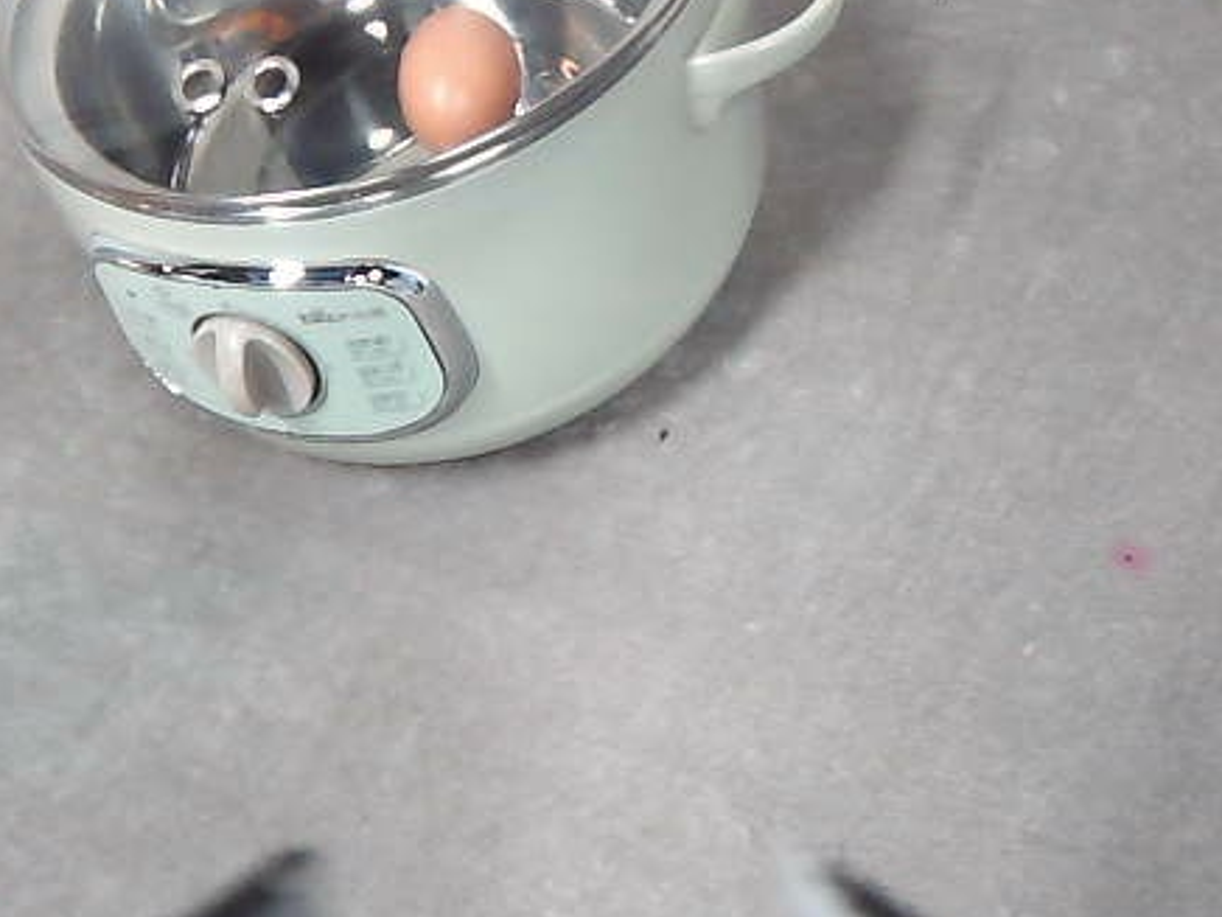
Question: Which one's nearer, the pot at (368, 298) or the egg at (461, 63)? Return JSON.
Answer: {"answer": "pot"}

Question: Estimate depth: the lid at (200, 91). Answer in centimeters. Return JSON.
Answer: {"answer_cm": 44.9}

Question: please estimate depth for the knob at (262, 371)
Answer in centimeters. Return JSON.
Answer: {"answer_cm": 38.1}

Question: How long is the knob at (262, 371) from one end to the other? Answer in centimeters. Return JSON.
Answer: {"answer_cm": 3.9}

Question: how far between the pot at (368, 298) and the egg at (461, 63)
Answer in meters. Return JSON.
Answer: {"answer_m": 0.121}

